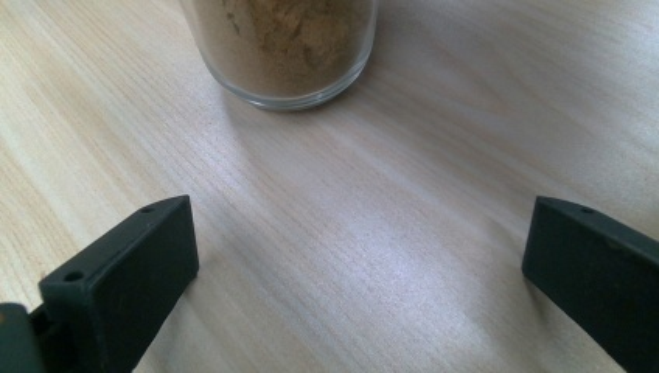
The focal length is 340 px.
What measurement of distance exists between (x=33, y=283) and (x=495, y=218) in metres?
0.17

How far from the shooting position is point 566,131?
14.1 cm

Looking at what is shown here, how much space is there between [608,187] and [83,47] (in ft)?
0.79

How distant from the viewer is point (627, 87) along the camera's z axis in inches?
5.93

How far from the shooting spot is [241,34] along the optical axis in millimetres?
106

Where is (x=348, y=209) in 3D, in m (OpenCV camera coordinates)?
(0.008, 0.008, 0.127)

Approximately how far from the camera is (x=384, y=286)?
0.12 meters

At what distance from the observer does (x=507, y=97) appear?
14.9 cm

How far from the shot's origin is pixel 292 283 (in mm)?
115

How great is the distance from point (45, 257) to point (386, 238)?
122mm

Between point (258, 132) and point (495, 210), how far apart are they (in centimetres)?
9.8

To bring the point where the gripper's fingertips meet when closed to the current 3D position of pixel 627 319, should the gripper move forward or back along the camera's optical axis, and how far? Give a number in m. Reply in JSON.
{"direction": "back", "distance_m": 0.051}

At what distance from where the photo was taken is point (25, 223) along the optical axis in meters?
0.12

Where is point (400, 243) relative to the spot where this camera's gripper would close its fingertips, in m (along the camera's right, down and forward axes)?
(0.017, 0.012, 0.009)

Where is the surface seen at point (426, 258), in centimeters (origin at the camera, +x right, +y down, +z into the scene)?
(3.5, 2.5, 11.9)

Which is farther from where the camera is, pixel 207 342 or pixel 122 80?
pixel 122 80

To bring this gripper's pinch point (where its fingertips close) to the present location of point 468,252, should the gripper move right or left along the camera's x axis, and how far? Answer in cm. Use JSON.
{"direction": "right", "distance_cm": 4.1}

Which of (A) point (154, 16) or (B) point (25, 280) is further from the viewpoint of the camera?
(A) point (154, 16)

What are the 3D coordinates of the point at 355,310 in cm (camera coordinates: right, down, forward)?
(0.9, 4.1, 11.1)

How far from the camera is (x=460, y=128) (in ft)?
0.47

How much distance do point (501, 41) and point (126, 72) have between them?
18.0 centimetres

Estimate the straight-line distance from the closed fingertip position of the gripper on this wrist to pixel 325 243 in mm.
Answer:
18

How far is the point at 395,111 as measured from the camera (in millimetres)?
146

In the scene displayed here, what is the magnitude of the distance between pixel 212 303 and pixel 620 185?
15.8cm

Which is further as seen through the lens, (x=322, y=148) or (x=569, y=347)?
(x=322, y=148)
